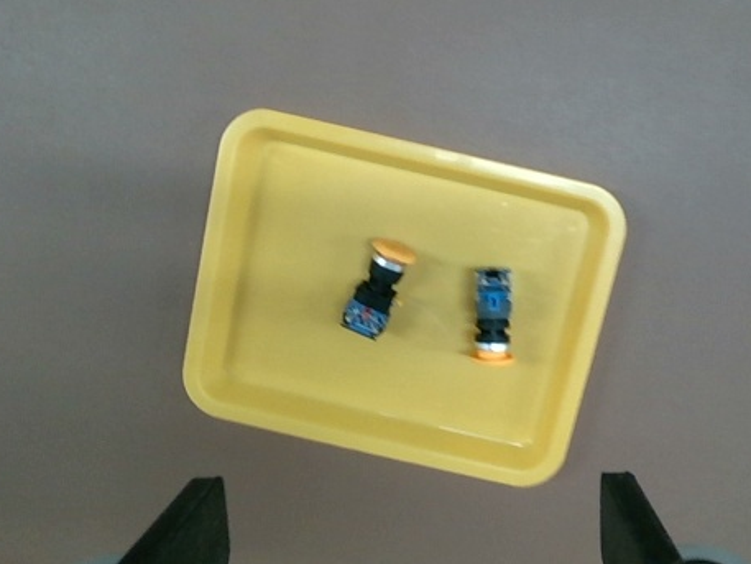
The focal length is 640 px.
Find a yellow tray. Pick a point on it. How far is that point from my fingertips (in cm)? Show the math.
Where the fingertips would meet: pixel (413, 485), depth: about 16.4 cm
Yellow tray: pixel (308, 189), depth: about 53.6 cm
Forward = object depth - fingertip depth = 53.6 - 16.4 = 37.2 cm
Right of the fingertips: about -11.3 cm
Down from the fingertips: about -11.4 cm
Total distance = sqrt(forward^2 + right^2 + down^2) = sqrt(37.2^2 + (-11.3)^2 + (-11.4)^2) = 40.5 cm
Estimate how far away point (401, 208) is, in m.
0.54
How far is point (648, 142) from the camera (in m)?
0.52
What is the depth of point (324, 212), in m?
0.54
